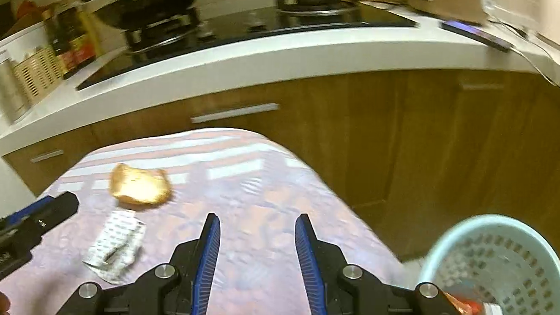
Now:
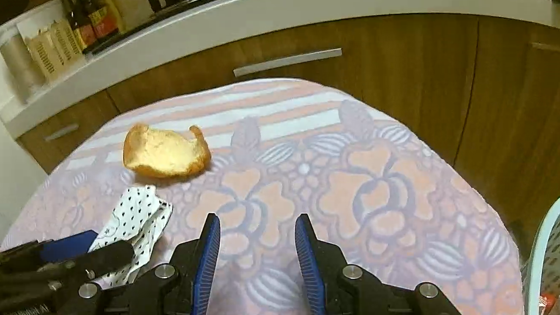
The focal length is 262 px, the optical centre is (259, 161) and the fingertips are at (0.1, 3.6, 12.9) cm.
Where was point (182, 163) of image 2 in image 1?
[152, 194]
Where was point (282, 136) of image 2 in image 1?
[222, 177]
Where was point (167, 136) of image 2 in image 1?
[141, 173]
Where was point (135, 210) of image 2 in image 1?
[119, 227]
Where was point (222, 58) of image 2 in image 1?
[183, 108]
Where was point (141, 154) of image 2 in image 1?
[123, 186]
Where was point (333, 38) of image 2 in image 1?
[272, 94]
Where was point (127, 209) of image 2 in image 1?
[113, 226]
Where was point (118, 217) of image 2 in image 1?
[107, 232]
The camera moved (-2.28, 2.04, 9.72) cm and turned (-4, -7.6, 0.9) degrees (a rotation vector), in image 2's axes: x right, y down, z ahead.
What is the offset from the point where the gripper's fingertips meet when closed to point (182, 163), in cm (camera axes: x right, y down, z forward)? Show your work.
In image 1: (152, 194)
Lens distortion: too large to triangulate
Depth ~ 22.2 cm
Right of the camera ~ -6.7 cm
Down from the camera ~ 0.2 cm
Offset = (right, down, depth) - fingertips = (-6.7, 0.2, 22.2) - (0.1, 3.6, 12.9) = (-6.8, -3.4, 9.3) cm
Would closing now pinch that exact spot? no
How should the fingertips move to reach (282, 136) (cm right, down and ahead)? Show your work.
In image 1: (222, 177)
Lens distortion: small
Corrected for the turn = (222, 177) rotated by (4, 7.6, -0.9) degrees = (257, 159)
Parallax in x = 257 - 282 = -25 px
Pixels from centre = 257 - 259 = -2 px
Depth = (focal length * move right - pixels from centre * move ahead) / parallax = (262 * (-2.28) - (-2) * 9.72) / (-25) = (-597.36 - (-19.44)) / (-25) = -577.92 / (-25) = 23.1 cm
Right of the camera = (x - centre x) * depth / focal length = (282 - 259) * 23.1 / 262 = 2.0 cm
Down from the camera = (y - centre y) * depth / focal length = (136 - 161) * 23.1 / 262 = -2.2 cm
Offset = (right, down, depth) - fingertips = (2.0, -2.2, 23.1) - (0.1, 3.6, 12.9) = (1.9, -5.8, 10.2) cm
Would closing now pinch that exact spot? no
